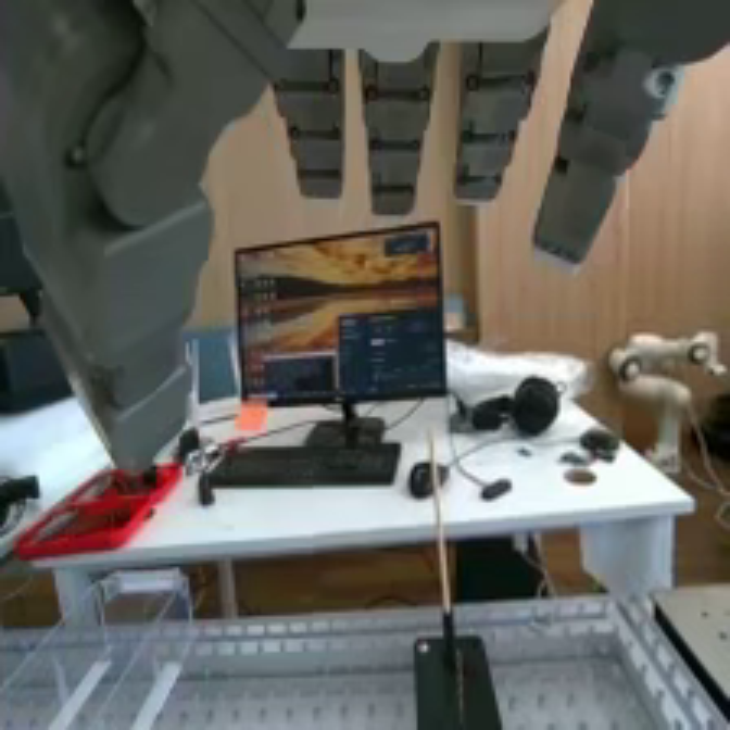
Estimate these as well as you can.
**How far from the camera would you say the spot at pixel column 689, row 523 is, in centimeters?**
204.9 centimeters

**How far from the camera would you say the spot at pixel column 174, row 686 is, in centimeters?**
43.5 centimeters

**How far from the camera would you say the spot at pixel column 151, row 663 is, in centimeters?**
40.4 centimeters

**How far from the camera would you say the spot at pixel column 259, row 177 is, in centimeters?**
264.3 centimeters

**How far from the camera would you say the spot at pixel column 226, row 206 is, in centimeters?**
266.7 centimeters

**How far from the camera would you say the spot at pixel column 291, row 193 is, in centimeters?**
265.2 centimeters

